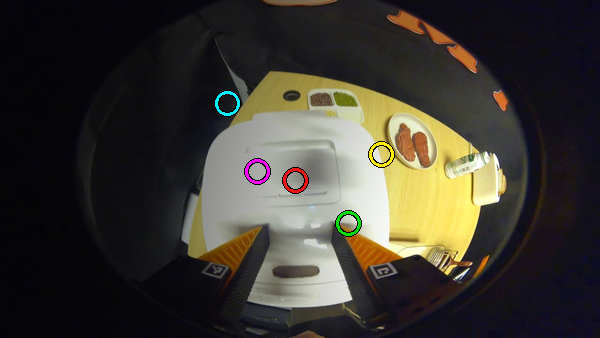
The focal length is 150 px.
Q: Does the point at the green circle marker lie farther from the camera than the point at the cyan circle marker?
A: no
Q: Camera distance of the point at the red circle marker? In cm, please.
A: 18.5
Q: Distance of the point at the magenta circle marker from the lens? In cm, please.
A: 18.9
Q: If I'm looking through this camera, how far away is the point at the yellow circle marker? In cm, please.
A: 37.1
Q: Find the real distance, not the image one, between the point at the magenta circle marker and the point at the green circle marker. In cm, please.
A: 13.6
